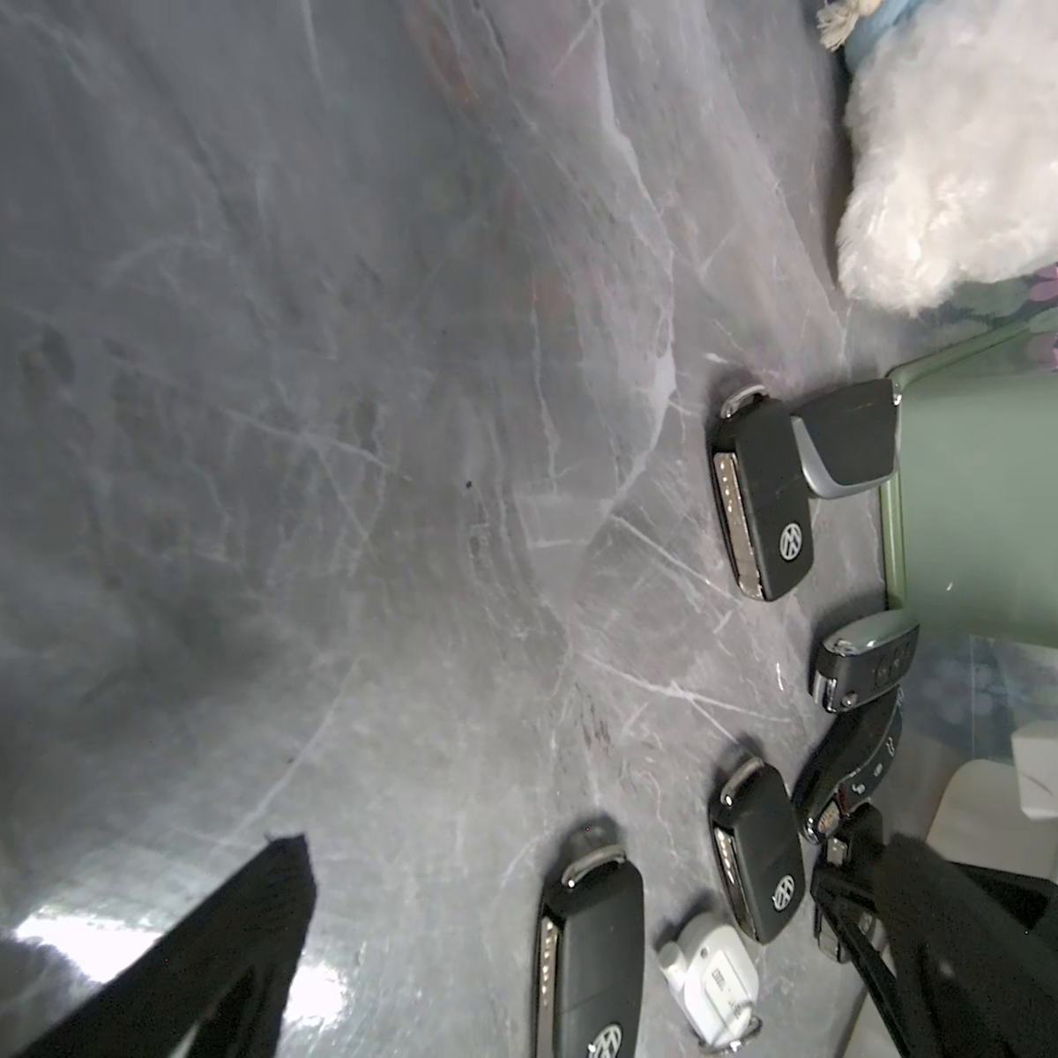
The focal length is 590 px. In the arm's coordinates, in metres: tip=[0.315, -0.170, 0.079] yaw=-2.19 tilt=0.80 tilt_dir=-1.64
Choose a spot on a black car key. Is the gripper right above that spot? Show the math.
Black car key: at (755, 835)
Spot straight below the gripper: (431, 736)
Gap right in the image ≈ 0.112 m
Gap up in the image ≈ -0.061 m
Image right, in the arm's axes = (cos(yaw), sin(yaw)) = (cos(-2.19), sin(-2.19)) = (-0.580, -0.814)
Image up, in the arm's axes = (-sin(yaw), cos(yaw)) = (0.814, -0.580)
Move = gap right × image right + gap up × image up = 0.112 × (-0.580, -0.814) + (-0.061) × (0.814, -0.580) = (-0.115, -0.056) m
Target = tip + move = (0.315, -0.170) + (-0.115, -0.056) = (0.200, -0.226) m
Distance to move = √((-0.115)² + (-0.056)²) = 0.128 m
Lined up (within 0.02 m)? 0.128 ≥ 0.02, so no
